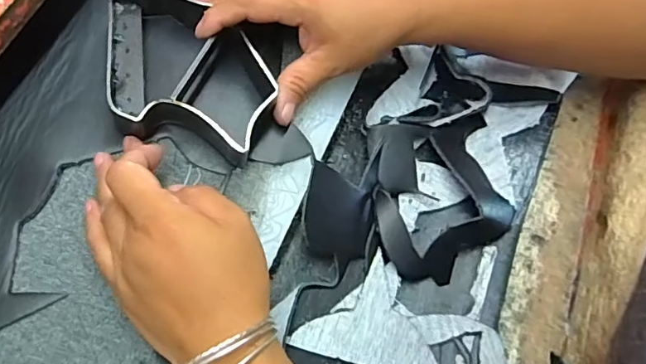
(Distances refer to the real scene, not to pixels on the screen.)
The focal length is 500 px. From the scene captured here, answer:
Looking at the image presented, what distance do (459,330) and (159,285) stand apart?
0.196m

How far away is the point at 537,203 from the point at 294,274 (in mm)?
182

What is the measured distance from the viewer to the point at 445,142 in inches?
16.08

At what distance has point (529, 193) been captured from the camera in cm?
39.3

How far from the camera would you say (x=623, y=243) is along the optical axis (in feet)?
1.208

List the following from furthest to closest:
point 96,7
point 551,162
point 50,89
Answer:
1. point 551,162
2. point 96,7
3. point 50,89

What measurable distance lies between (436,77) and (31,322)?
1.138 feet

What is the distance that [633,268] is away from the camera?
358 millimetres

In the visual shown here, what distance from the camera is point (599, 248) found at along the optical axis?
1.235 feet

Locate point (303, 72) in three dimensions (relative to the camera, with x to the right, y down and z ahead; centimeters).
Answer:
(-1.6, -7.6, 34.6)

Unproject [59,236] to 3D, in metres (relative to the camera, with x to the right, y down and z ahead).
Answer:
(-0.170, 0.036, 0.299)

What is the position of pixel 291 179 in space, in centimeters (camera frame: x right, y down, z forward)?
(-2.4, -0.2, 34.6)

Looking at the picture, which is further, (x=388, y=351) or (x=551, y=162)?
(x=551, y=162)

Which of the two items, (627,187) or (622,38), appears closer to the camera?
(622,38)

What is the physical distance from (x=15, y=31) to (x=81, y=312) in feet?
0.603

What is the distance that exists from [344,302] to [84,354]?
0.171 m

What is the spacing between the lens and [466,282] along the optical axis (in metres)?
0.368

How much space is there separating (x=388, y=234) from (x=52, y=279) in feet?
0.734

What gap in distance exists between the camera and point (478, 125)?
0.415m

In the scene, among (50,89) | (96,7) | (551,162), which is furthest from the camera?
(551,162)

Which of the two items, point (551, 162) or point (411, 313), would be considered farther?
point (551, 162)

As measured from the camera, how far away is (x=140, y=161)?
27.8cm

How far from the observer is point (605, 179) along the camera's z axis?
405mm
